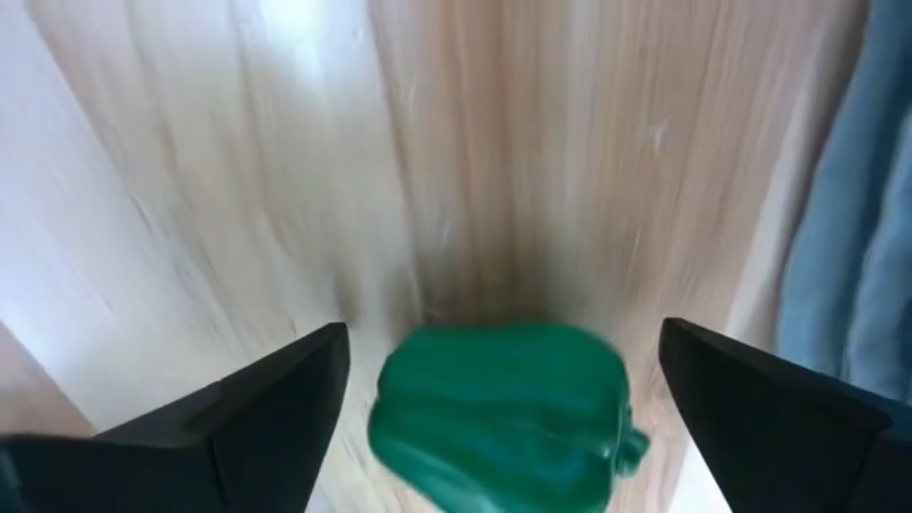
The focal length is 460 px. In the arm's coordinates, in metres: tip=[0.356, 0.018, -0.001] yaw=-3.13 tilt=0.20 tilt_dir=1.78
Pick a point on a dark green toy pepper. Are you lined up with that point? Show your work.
Dark green toy pepper: pixel (498, 413)
Spot straight below the gripper: (503, 341)
Error right in the image ~ -0.003 m
Error up in the image ~ 0.001 m
Image right, in the arm's axes = (cos(yaw), sin(yaw)) = (cos(-3.13), sin(-3.13)) = (-1.000, -0.012)
Image up, in the arm's axes = (-sin(yaw), cos(yaw)) = (0.012, -1.000)
Move = error right * image right + error up * image up = -0.003 * (-1.000, -0.012) + 0.001 * (0.012, -1.000) = (0.003, -0.001) m
Goal = tip + move = (0.356, 0.018) + (0.003, -0.001) = (0.359, 0.017) m
Distance to move = sqrt(0.003**2 + (-0.001)**2) = 0.003 m
Lined up (within 0.02 m)? 0.003 < 0.02, so yes
